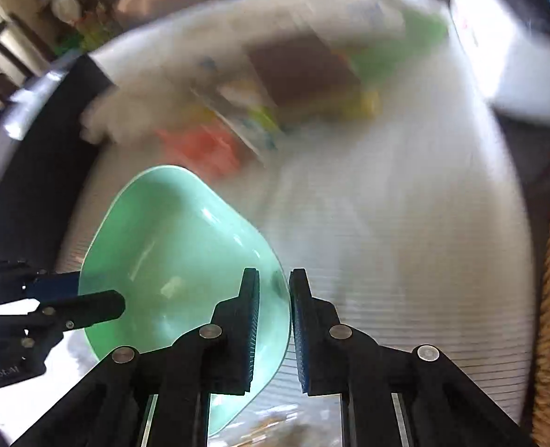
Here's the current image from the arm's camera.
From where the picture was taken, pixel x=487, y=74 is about 0.166 m away.
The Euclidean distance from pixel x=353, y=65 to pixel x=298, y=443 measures 0.303 m.
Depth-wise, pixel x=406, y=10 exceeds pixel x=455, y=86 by 0.035 m.
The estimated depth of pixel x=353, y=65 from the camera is 0.229 m.
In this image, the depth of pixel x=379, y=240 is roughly 0.183 m.
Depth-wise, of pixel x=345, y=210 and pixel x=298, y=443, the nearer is pixel x=298, y=443.
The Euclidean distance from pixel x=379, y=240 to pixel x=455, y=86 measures 0.172 m.
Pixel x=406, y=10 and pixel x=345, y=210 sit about 0.265 m from each other.
